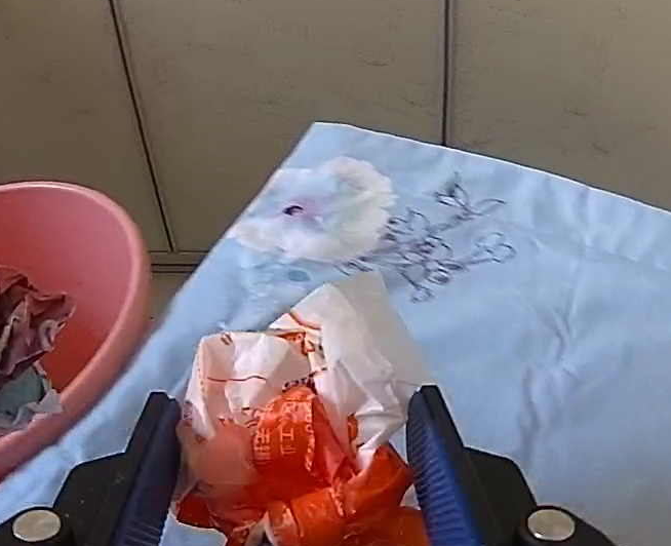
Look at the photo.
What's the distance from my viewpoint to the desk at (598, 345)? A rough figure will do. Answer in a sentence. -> The desk at (598, 345) sits about 27 cm away.
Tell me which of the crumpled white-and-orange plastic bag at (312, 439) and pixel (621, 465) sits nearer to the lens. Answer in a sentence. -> The crumpled white-and-orange plastic bag at (312, 439) is closer to the camera.
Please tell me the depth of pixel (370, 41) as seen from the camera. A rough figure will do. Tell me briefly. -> Close to 71 cm.
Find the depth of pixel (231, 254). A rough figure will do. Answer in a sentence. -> It's roughly 31 cm from the lens.
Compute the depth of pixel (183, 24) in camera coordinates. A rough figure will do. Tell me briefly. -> About 70 cm.
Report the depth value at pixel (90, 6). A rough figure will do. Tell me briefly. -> Roughly 68 cm from the viewpoint.
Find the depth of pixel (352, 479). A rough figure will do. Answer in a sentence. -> I'd estimate 11 cm.
